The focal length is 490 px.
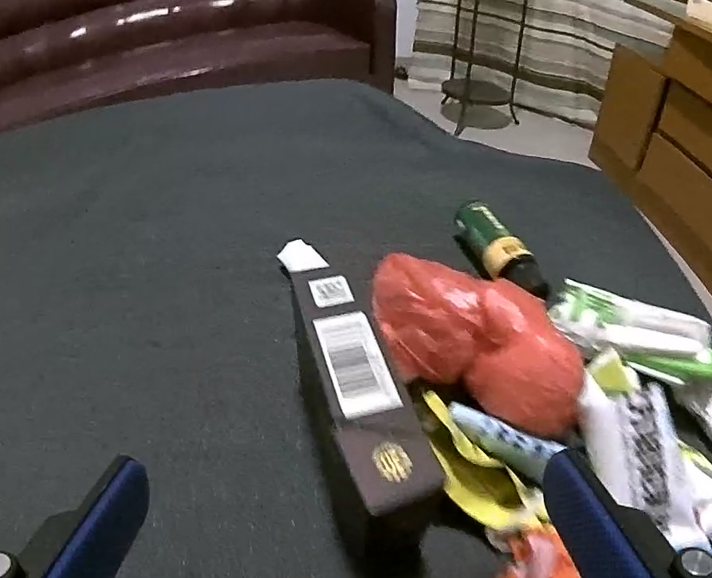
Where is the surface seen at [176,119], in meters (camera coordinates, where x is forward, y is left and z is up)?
(0.398, 0.157, 0.153)

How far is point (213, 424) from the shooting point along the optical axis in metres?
0.168

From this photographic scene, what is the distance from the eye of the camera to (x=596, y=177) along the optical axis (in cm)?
33.5

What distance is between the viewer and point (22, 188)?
0.307 metres

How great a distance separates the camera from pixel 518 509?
0.135 m

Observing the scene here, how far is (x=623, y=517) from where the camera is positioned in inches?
2.91

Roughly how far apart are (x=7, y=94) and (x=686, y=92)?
2.152 meters

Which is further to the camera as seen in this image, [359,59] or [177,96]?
[359,59]

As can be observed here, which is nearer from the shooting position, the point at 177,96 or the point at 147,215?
the point at 147,215

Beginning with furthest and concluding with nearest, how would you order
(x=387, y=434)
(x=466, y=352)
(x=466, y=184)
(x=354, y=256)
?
(x=466, y=184)
(x=354, y=256)
(x=466, y=352)
(x=387, y=434)

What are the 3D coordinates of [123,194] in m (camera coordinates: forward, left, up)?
(0.293, 0.151, 0.064)

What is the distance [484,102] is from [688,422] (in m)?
1.747

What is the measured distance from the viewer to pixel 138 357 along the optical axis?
0.623ft

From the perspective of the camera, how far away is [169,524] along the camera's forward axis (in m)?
0.137

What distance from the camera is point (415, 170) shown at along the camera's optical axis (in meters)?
0.321

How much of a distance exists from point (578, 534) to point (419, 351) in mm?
88

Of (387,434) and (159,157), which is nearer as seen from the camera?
(387,434)

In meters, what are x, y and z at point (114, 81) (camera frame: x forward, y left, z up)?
(1.330, 0.758, 0.674)

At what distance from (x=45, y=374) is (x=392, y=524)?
0.159 metres

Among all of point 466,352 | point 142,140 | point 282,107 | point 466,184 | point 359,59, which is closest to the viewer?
point 466,352

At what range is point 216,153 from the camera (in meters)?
0.337

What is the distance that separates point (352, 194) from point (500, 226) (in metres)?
0.095

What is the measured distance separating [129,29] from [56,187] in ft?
5.345
